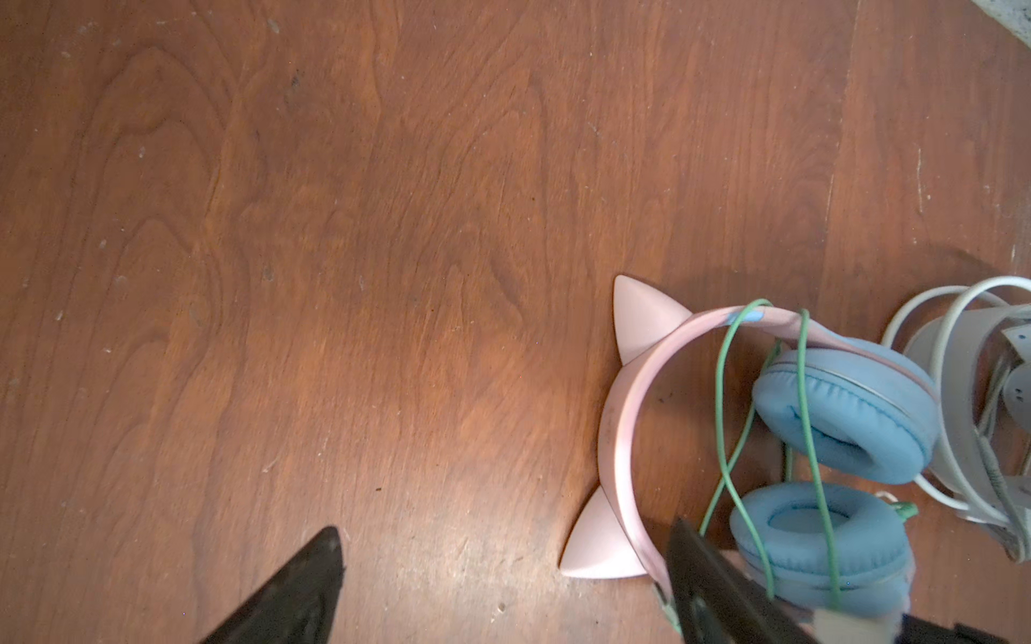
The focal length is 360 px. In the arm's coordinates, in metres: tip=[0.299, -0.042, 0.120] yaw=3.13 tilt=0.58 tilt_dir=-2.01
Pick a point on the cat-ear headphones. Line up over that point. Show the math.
Cat-ear headphones: at (864, 401)
Going straight down, the gripper lands at: (450, 444)
Gap right in the picture ~ 0.203 m
Gap up in the picture ~ 0.024 m
Picture right, in the arm's axes = (cos(yaw), sin(yaw)) = (cos(3.13), sin(3.13)) = (-1.000, 0.012)
Picture up, in the arm's axes = (-sin(yaw), cos(yaw)) = (-0.012, -1.000)
Move = gap right * picture right + gap up * picture up = 0.203 * (-1.000, 0.012) + 0.024 * (-0.012, -1.000) = (-0.203, -0.022) m
Target = tip + move = (0.299, -0.042) + (-0.203, -0.022) = (0.096, -0.064) m
Distance to move = sqrt((-0.203)**2 + (-0.022)**2) = 0.204 m
Lined up to begin with (within 0.02 m)? 0.204 >= 0.02, so no
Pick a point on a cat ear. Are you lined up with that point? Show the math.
Cat ear: at (650, 314)
Going straight down, the gripper lands at: (450, 444)
Gap right in the picture ~ 0.115 m
Gap up in the picture ~ 0.069 m
Picture right, in the arm's axes = (cos(yaw), sin(yaw)) = (cos(3.13), sin(3.13)) = (-1.000, 0.012)
Picture up, in the arm's axes = (-sin(yaw), cos(yaw)) = (-0.012, -1.000)
Move = gap right * picture right + gap up * picture up = 0.115 * (-1.000, 0.012) + 0.069 * (-0.012, -1.000) = (-0.116, -0.068) m
Target = tip + move = (0.299, -0.042) + (-0.116, -0.068) = (0.183, -0.110) m
Distance to move = sqrt((-0.116)**2 + (-0.068)**2) = 0.134 m
Lined up (within 0.02 m)? 0.134 >= 0.02, so no
